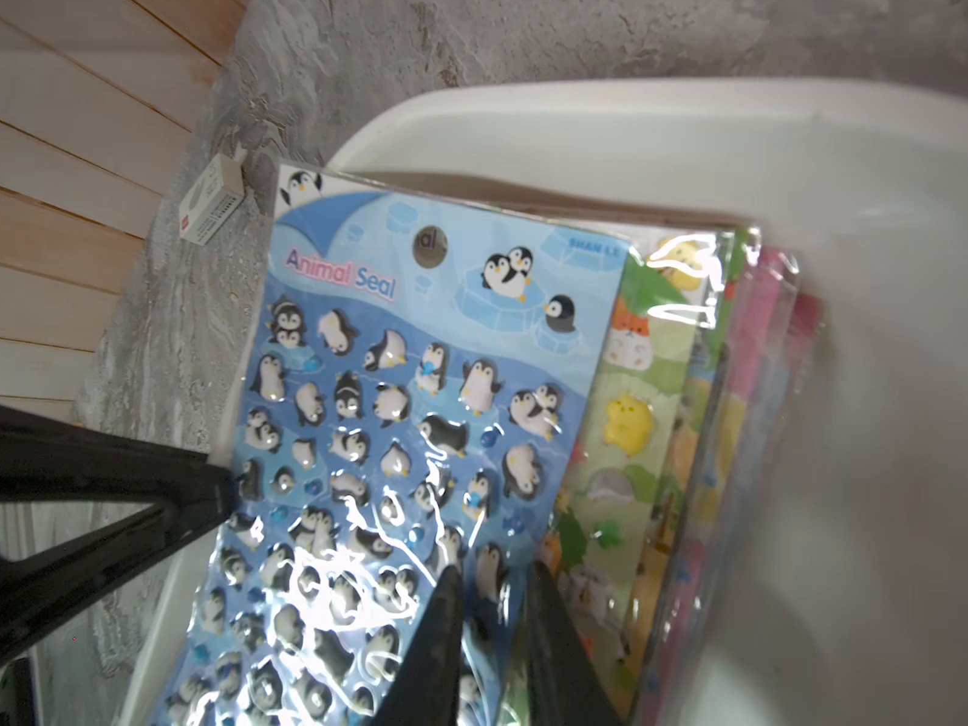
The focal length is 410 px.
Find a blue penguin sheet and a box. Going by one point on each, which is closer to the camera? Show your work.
Blue penguin sheet: at (433, 324), depth ≈ 10.0 cm
Box: at (214, 195), depth ≈ 26.9 cm
Compare the depths: 10.0 < 26.9
Closer to the camera: blue penguin sheet
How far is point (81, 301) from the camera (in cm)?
39.1
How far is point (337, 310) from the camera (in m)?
0.108
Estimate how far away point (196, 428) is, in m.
0.258
